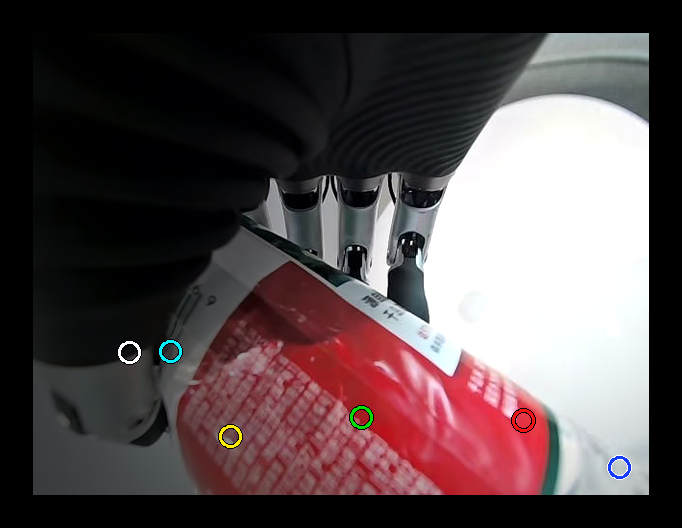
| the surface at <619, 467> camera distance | 2 inches |
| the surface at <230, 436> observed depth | 3 inches |
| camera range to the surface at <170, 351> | 3 inches |
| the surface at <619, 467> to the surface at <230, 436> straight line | 3 inches |
